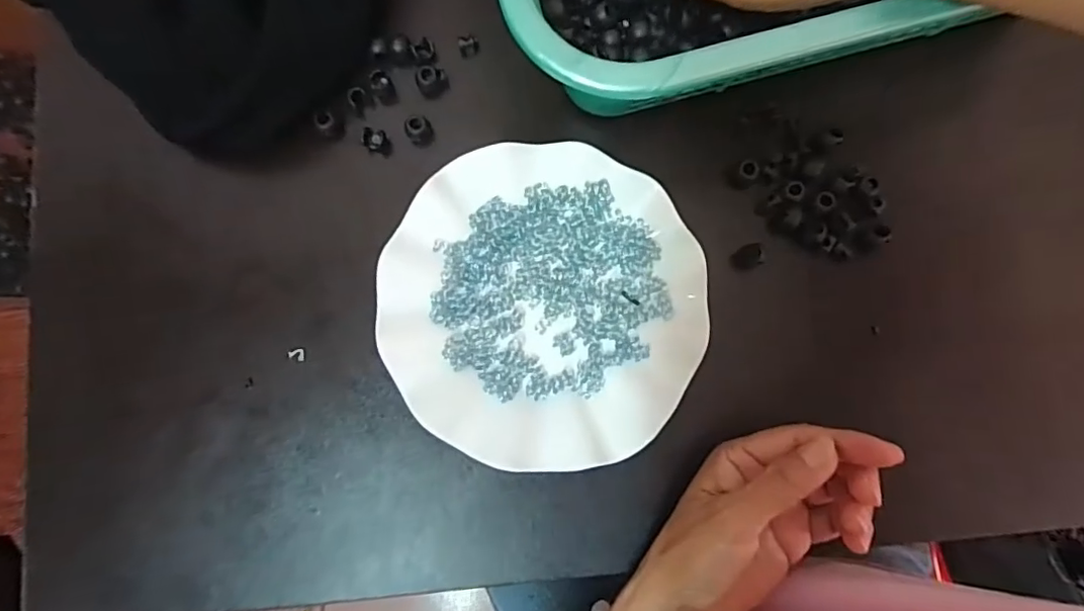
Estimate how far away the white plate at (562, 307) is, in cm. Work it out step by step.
Edge pixels: (376, 307), (709, 307)
Actual span ≈ 19.5 cm
Span in the image = 709 - 376 = 333 px
Focal length ≈ 570 px
Depth = focal length × actual span / span in the image = 570 × 19.5 / 333 = 33.4 cm
